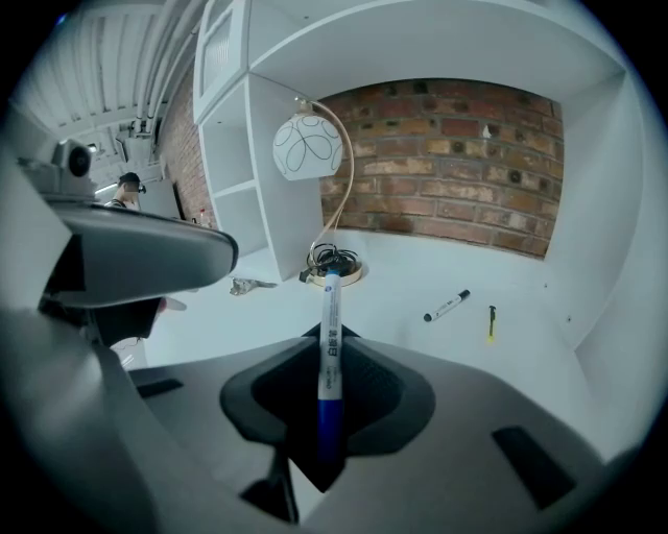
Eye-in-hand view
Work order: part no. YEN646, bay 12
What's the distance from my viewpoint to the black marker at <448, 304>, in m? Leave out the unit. 0.263
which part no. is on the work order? The part number is YEN646.
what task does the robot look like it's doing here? picking up or placing a marker
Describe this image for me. A wrist-camera view of a gripper with a white and blue marker over a white desk, with a lamp, another marker and a small yellow and black item in front of a brick wall.
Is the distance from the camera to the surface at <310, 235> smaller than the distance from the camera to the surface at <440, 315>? No
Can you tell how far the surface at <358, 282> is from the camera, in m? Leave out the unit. 0.385
